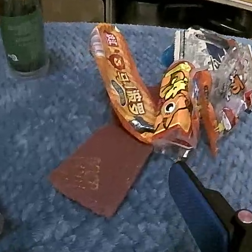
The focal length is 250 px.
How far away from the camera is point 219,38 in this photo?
1.013ft

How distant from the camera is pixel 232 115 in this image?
0.836 feet

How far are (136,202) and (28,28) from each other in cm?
22.2

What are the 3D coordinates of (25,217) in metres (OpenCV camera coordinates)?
(-0.072, 0.072, 0.167)

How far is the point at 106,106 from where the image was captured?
0.284 metres

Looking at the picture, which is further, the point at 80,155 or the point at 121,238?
the point at 80,155

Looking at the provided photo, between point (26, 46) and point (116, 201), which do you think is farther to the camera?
point (26, 46)

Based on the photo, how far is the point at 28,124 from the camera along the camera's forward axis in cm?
24.6

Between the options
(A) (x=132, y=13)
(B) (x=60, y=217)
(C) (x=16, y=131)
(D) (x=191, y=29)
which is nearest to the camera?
(B) (x=60, y=217)

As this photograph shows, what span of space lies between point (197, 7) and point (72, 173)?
91.3cm

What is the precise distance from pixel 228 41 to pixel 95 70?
0.633 ft

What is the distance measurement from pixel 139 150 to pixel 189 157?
54mm

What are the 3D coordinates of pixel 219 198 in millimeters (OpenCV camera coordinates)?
(37, 28, 89)

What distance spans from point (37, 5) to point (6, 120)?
13.8 centimetres

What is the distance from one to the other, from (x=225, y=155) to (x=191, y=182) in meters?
0.166

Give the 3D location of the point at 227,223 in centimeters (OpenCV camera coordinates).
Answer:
(3.6, 3.3, 7.6)

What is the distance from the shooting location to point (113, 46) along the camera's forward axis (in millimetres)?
267

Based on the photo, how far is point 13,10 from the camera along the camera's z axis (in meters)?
0.233

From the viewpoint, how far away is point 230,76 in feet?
0.823

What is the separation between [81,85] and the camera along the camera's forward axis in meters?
0.309

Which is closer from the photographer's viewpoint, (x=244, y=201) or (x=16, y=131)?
(x=244, y=201)

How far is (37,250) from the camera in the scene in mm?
150

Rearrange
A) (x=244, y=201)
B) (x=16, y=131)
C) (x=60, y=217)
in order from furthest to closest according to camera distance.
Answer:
(x=16, y=131) > (x=244, y=201) > (x=60, y=217)
